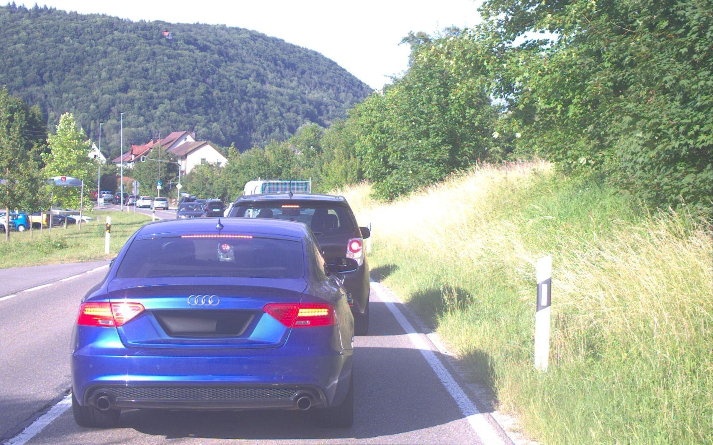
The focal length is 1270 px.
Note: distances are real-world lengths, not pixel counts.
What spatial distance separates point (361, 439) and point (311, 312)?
103 cm

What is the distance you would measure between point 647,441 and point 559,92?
61.9 feet

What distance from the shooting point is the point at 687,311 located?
468 inches

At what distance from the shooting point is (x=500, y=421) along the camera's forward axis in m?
9.00

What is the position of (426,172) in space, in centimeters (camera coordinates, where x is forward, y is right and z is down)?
(5975, 340, -214)

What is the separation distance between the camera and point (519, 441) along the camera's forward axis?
830 centimetres

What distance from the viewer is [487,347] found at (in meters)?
12.0

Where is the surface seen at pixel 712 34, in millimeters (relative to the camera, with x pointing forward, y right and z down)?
(18998, 5354, -2728)

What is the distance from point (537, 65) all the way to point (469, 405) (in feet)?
50.8

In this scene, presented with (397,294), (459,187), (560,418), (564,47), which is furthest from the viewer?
(459,187)

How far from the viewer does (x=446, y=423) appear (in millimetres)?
8852

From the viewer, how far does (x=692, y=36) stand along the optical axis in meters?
20.6

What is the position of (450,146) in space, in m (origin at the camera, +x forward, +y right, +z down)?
(58.17, 4.40, -3.24)

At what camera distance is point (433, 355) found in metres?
12.8

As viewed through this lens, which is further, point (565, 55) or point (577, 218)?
point (565, 55)

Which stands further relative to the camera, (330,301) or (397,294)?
(397,294)

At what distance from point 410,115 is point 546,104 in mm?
31714

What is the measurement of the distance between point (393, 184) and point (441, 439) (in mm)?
57992

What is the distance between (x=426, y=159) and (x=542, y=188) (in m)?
20.9

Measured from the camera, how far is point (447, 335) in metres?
14.7

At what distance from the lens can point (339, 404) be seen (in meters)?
7.70

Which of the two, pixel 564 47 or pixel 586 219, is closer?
pixel 586 219

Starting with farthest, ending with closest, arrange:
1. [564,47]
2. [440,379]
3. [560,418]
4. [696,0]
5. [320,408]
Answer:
[564,47], [696,0], [440,379], [560,418], [320,408]
